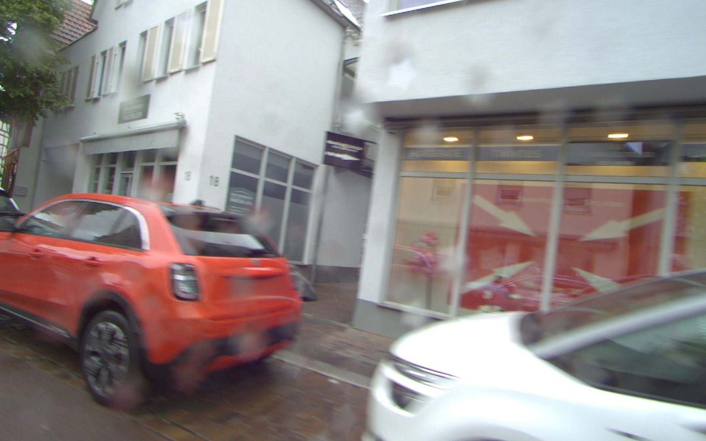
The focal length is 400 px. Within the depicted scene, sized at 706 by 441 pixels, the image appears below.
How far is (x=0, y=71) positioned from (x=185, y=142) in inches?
242

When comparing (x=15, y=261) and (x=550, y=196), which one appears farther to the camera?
(x=550, y=196)

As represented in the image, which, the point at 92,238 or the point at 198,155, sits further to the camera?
the point at 198,155

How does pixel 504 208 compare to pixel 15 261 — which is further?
pixel 504 208

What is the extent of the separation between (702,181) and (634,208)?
803 millimetres

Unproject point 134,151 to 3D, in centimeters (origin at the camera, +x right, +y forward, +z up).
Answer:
(-541, 983, 164)

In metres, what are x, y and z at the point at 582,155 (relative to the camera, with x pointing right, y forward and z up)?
(2.89, 5.13, 0.78)

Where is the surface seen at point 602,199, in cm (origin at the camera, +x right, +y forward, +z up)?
(356, 578, 28)

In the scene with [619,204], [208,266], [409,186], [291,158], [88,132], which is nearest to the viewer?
[208,266]

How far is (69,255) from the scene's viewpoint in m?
3.31

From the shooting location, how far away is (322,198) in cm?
1122

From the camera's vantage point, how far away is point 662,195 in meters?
5.46

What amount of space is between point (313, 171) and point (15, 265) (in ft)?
26.6

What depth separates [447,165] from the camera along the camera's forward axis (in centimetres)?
689

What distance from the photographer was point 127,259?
2.98 meters

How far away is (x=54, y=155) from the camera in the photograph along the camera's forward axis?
15.5m

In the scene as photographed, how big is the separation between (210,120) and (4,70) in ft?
22.3

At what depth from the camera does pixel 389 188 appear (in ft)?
21.0

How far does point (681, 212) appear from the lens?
17.4ft

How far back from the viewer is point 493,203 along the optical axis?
21.4ft

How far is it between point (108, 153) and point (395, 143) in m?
8.57

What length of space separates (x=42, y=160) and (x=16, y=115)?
510cm

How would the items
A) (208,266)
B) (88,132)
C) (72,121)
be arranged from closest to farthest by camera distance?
(208,266)
(88,132)
(72,121)
